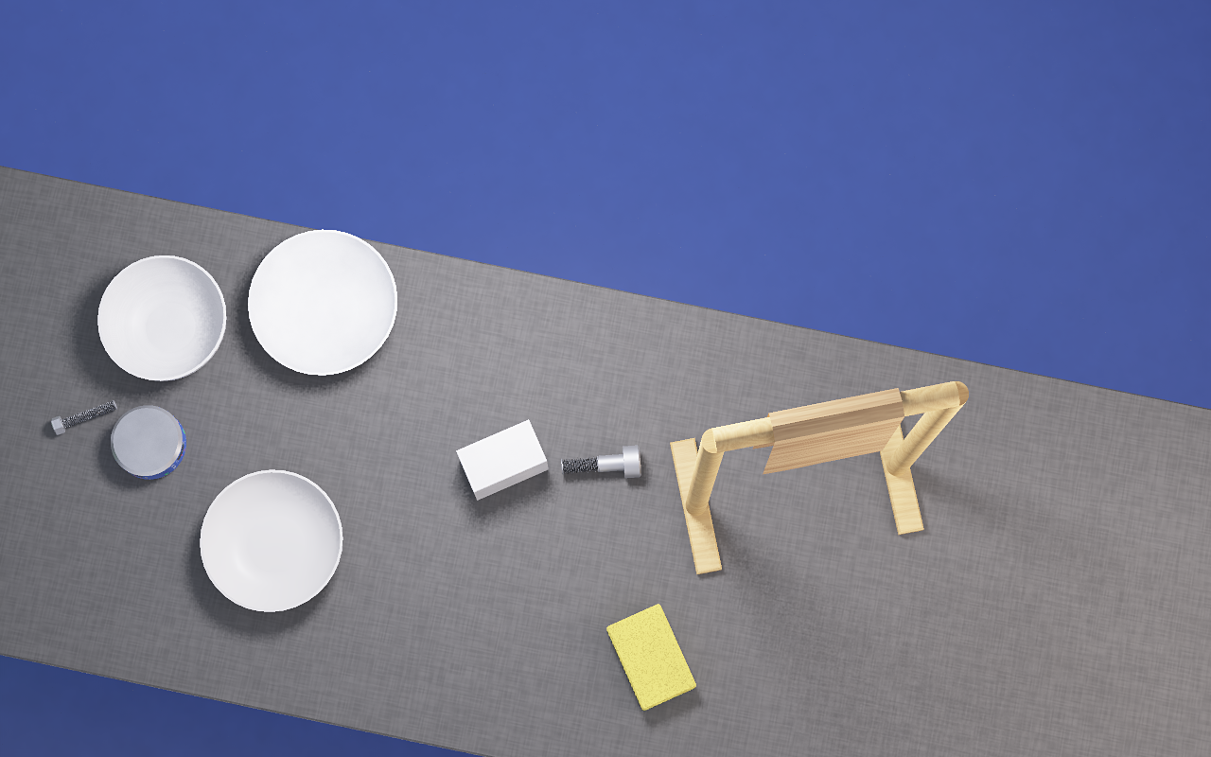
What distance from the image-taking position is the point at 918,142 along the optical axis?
346.6 centimetres

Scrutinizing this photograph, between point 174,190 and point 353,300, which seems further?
point 174,190

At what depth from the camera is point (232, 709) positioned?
10.817 feet

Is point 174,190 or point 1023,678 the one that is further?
point 174,190

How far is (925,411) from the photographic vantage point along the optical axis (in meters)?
2.196

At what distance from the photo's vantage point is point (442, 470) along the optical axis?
266.3 centimetres

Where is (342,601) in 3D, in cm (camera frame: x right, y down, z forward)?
(-31.1, 26.3, 263.3)

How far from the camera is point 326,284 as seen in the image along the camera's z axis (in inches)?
106.45

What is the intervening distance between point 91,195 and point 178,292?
168 millimetres

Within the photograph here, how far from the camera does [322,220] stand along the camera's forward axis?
11.294 ft

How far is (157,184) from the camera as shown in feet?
11.331

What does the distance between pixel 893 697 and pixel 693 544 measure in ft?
0.967

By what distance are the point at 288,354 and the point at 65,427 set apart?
28.0cm

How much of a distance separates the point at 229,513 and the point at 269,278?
28.5 cm

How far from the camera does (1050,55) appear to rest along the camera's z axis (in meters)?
3.493

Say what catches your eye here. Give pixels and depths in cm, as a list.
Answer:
- bowl (162, 318): 269.6 cm
- bolt (80, 416): 266.2 cm

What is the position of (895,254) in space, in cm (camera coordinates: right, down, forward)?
(44.6, -19.1, 343.1)
